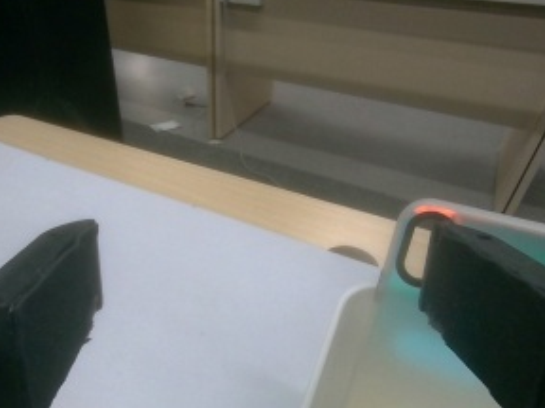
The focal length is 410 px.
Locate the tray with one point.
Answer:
(337,365)

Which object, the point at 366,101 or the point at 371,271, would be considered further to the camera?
the point at 366,101

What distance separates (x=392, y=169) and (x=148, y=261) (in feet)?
5.286

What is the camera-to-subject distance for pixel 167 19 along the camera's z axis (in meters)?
1.678

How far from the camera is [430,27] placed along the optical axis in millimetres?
1394

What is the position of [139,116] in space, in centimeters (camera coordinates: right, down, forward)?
(-69.0, -45.4, 206.6)

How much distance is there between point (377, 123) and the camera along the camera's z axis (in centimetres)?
217.1

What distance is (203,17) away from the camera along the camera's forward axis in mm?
1621

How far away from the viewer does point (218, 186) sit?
0.469m

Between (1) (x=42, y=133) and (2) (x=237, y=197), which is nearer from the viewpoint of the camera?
(2) (x=237, y=197)

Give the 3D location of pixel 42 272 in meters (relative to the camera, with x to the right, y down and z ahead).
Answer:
(-0.040, 0.012, 0.067)

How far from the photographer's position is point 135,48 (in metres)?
1.813

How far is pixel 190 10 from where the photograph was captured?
63.85 inches

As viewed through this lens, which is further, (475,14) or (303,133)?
(303,133)

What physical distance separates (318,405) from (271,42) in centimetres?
159.3

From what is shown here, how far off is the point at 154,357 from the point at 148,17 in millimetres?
1753

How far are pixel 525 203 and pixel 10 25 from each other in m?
1.921

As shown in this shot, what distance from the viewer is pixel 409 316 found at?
194 mm
